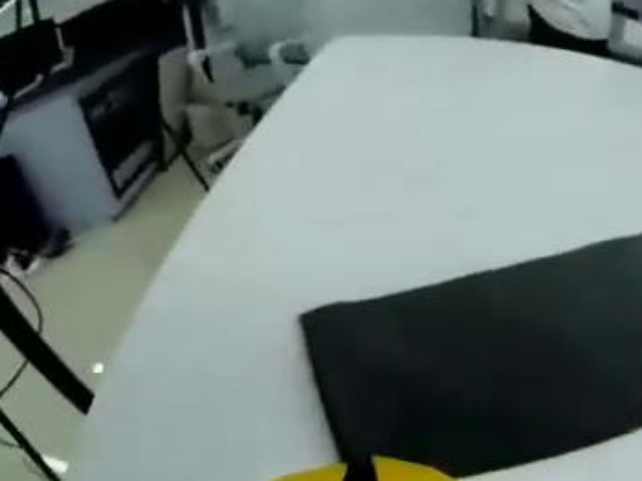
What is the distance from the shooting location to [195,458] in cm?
13.1

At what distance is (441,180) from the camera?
0.268 m

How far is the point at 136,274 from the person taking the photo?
1.495 meters

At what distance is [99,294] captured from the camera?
1.434 metres

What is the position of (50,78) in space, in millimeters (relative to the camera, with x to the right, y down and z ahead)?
(-1690, -1054, 1846)

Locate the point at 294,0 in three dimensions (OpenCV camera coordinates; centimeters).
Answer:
(-15.7, -122.3, 171.9)

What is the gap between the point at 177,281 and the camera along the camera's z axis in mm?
217

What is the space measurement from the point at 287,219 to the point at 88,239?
1.925m

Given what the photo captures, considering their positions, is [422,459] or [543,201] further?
[543,201]

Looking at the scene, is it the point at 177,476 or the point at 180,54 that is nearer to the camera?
the point at 177,476

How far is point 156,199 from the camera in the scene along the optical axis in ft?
6.386

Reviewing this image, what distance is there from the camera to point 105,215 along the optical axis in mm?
1742

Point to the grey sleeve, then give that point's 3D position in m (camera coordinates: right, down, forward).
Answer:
(547, 340), at (0.100, 0.043, 0.148)

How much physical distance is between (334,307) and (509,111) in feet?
1.077

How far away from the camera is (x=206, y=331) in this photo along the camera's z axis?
0.603 ft

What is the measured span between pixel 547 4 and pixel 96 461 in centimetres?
160.0

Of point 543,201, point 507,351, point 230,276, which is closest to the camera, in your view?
point 507,351

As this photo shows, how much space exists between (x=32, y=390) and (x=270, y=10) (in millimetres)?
2018
